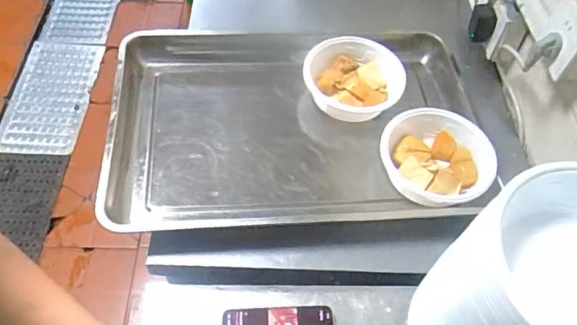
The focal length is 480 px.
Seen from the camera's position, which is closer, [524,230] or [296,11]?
[524,230]

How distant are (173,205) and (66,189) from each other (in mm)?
1075

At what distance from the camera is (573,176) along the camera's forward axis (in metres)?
0.417

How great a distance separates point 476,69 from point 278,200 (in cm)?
50.6

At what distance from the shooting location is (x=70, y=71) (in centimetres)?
200.9

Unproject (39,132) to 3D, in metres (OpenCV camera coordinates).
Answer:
(-0.945, -0.115, 1.802)

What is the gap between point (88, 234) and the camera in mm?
1519

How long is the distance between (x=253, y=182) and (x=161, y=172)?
14.2 centimetres

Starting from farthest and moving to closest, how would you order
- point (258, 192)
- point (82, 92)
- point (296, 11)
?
1. point (82, 92)
2. point (296, 11)
3. point (258, 192)

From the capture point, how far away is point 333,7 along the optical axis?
47.68 inches

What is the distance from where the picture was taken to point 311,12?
4.049 feet

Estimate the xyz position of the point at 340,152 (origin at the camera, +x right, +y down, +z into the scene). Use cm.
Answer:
(8.7, -1.6, 80.2)

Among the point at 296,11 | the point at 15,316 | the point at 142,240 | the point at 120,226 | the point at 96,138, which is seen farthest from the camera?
the point at 96,138

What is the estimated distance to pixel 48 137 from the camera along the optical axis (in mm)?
1783

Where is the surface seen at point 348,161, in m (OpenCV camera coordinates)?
(0.099, -0.002, 0.786)

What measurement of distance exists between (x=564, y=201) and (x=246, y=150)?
0.462 metres

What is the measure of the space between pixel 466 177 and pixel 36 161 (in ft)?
4.973

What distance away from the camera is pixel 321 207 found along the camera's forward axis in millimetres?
718

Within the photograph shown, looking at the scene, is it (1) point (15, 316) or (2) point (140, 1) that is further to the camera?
(2) point (140, 1)

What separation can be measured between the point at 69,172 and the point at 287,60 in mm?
1097

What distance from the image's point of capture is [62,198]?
5.222ft

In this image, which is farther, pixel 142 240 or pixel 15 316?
pixel 142 240

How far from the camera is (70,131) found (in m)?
1.810
